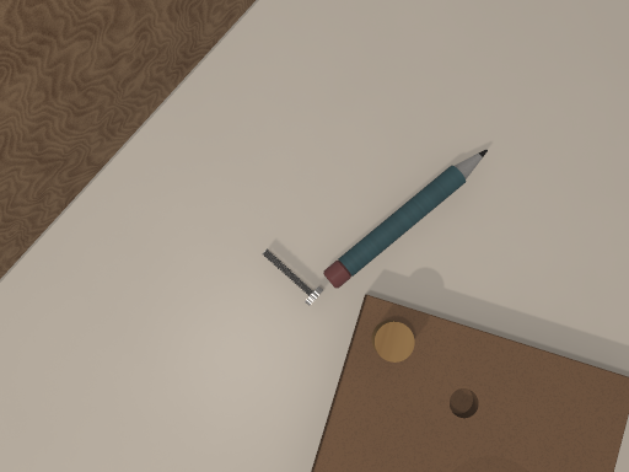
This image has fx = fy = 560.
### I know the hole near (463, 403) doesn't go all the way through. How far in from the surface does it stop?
1 cm

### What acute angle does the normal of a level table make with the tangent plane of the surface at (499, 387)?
90 deg

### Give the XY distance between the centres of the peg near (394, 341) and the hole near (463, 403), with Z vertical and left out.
4 cm

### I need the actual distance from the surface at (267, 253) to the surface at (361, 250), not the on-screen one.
4 cm

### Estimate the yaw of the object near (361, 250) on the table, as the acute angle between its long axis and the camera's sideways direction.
40 deg

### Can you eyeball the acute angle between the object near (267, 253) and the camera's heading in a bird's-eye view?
46 deg

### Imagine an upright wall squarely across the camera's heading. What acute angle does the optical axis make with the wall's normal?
85 deg

